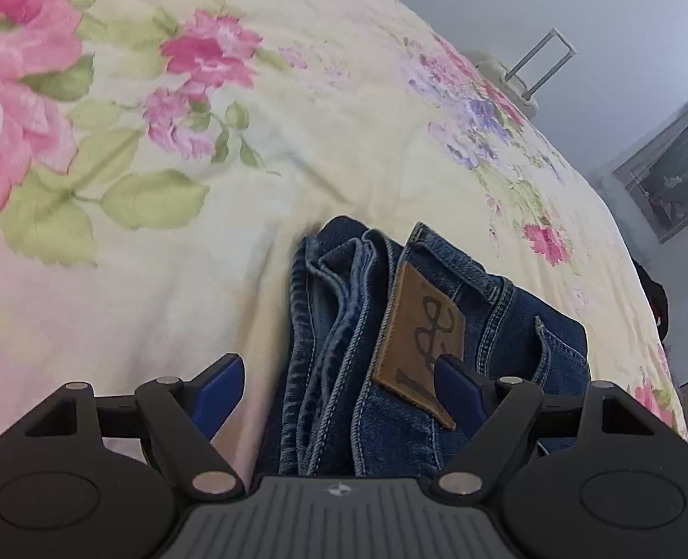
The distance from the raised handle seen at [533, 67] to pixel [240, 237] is 75 inches.
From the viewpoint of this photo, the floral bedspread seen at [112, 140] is 7 inches away.
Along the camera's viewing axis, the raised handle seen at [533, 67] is 63 inches out.
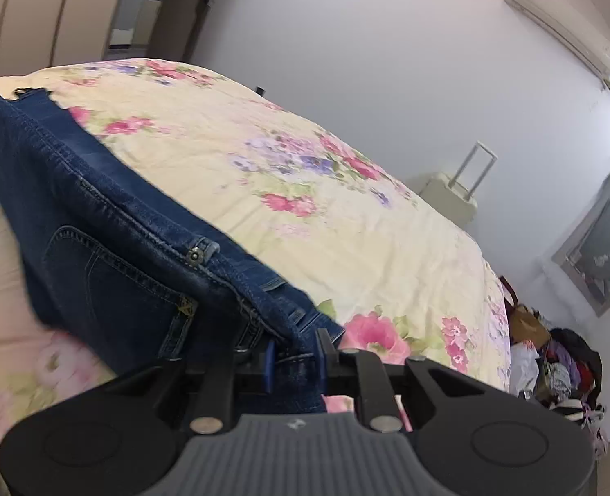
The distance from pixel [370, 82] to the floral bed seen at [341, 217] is 65 inches.
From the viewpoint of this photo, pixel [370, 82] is 73 inches away.
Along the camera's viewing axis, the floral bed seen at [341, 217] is 26 inches out.
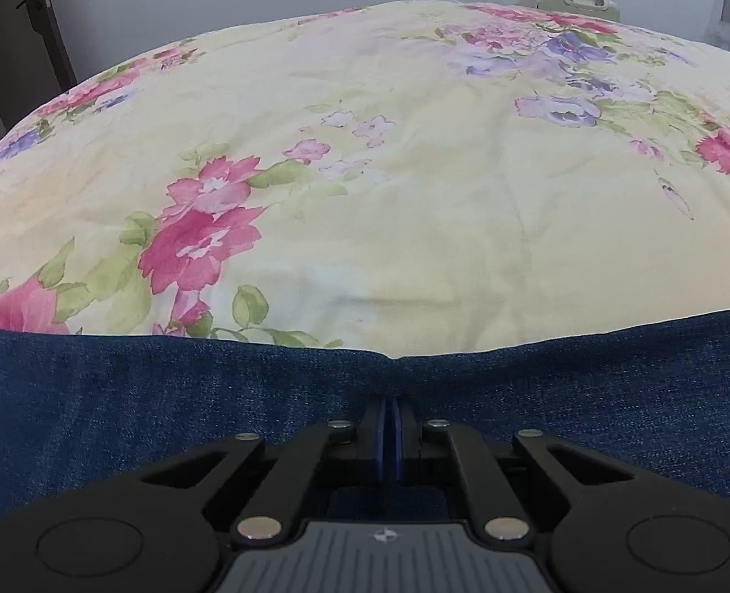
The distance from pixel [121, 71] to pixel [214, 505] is 35 inches.
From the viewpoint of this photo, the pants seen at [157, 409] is 6 inches away.
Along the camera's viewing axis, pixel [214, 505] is 3 inches out.
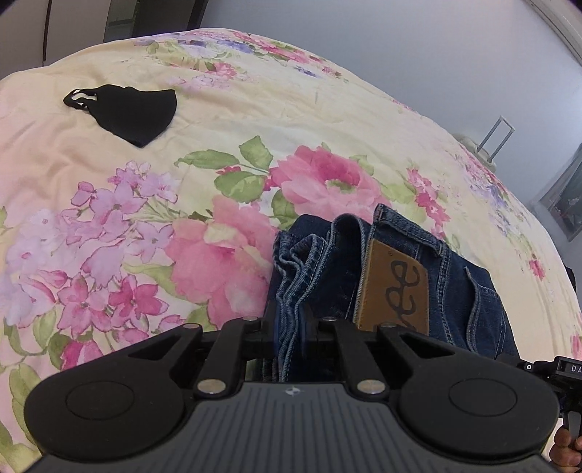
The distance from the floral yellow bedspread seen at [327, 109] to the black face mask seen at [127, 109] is 13 inches.
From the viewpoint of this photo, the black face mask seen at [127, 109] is 9 inches away.
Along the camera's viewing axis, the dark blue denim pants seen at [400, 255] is 7 inches out.
